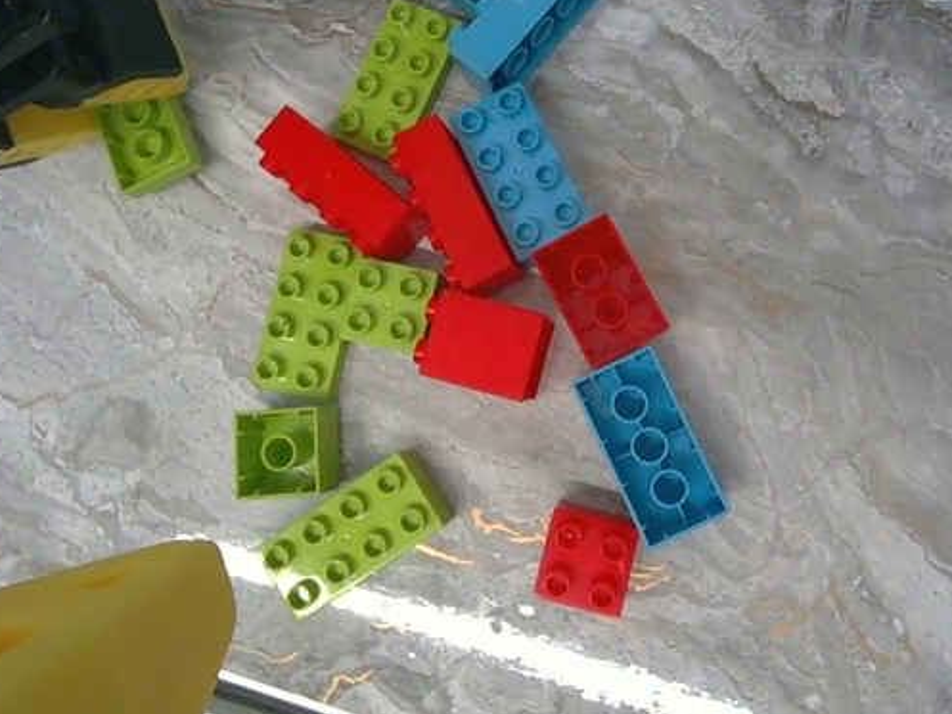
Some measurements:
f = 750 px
### Would sliding the lime brick seen at (395,506) leftward in the image start closing the horizontal gap to the red lego seen at (604,295)?
No

### If this photo were cropped to just its left half, would most of the light blue lego seen at (629,401) survive the crop?
No

### If this image were mirrored left-to-right, would the light blue lego seen at (629,401) then be to the left or right of the lime brick seen at (395,506)?
Left

### With y measured upward from the image's bottom edge, which of the red lego seen at (604,295) or the lime brick seen at (395,506) comes first when sorting by y ascending?
The lime brick

### In OpenGL-style texture coordinates with v = 0 at the bottom of the image, which has the greater v, the red lego seen at (604,295) or the lime brick seen at (395,506)?
The red lego

